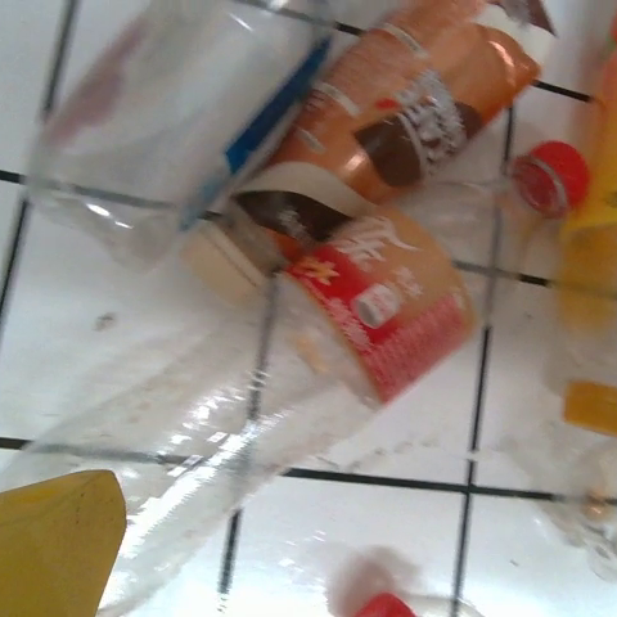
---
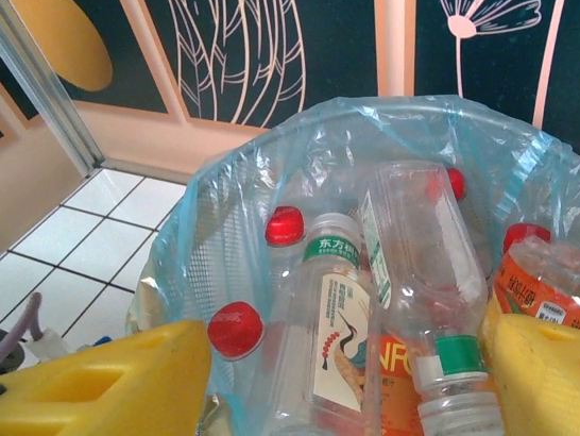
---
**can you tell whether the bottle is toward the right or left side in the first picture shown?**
Left

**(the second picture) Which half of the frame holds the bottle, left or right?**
Right

